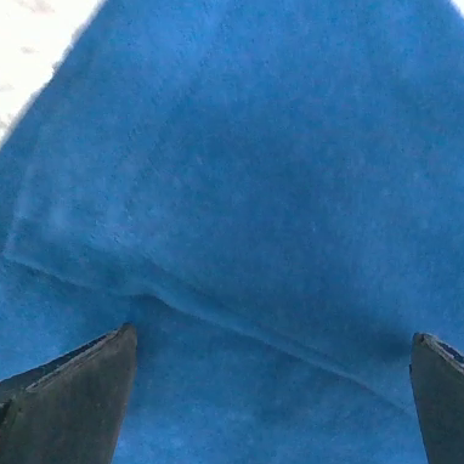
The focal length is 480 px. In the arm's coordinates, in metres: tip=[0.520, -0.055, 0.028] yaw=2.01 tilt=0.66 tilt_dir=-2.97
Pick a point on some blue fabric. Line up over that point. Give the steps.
Blue fabric: pixel (288, 181)
Spot straight below the gripper: (267, 329)
Gap right in the image: about 0.006 m
Gap up in the image: about 0.049 m
Image right, in the arm's axes = (cos(yaw), sin(yaw)) = (cos(2.01), sin(2.01)) = (-0.425, 0.905)
Image up, in the arm's axes = (-sin(yaw), cos(yaw)) = (-0.905, -0.425)
Move = gap right * image right + gap up * image up = 0.006 * (-0.425, 0.905) + 0.049 * (-0.905, -0.425) = (-0.047, -0.015) m
New position = tip + move = (0.520, -0.055) + (-0.047, -0.015) = (0.473, -0.070) m
Length of the move = sqrt((-0.047)^2 + (-0.015)^2) = 0.049 m
Already lined up (within 0.02 m)? 0.049 >= 0.02, so no
